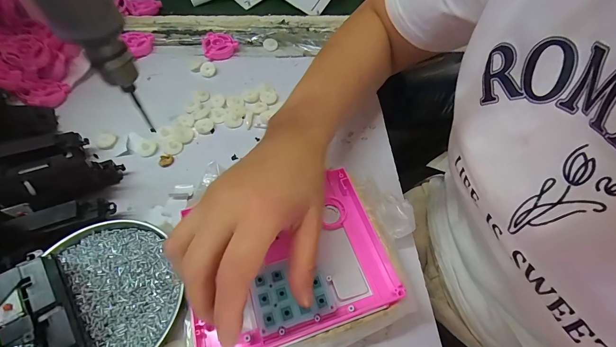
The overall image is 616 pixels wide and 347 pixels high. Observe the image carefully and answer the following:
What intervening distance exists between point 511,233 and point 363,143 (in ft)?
0.686

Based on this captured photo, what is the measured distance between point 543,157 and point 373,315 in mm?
164

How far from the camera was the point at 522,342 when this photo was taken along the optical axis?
0.247 meters

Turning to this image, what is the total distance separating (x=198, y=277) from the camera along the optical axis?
0.171 m

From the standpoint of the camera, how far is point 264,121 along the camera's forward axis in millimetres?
390

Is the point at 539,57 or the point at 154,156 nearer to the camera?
the point at 539,57

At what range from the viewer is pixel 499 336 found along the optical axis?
272 millimetres

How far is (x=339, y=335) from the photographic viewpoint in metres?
0.225

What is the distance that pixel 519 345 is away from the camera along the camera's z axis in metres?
0.257

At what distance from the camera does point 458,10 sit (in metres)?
0.253

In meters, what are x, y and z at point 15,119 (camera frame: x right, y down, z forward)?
(-0.340, -0.063, 0.344)

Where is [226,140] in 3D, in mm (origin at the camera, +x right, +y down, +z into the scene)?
(-104, -43, 378)

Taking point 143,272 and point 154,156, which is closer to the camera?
point 143,272

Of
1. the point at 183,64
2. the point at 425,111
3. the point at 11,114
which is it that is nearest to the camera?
the point at 11,114

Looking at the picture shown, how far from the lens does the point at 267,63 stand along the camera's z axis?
0.470m

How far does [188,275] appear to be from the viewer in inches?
6.75

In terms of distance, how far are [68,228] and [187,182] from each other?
11.4 centimetres

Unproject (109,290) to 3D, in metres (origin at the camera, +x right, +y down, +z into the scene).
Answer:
(-0.172, 0.102, 0.257)

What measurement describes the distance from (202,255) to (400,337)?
0.192 m

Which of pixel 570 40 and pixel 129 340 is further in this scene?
pixel 129 340

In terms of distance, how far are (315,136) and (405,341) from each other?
0.193 metres

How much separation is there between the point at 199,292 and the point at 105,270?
14.8cm

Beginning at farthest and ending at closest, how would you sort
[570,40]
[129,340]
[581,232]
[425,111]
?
[425,111], [129,340], [570,40], [581,232]
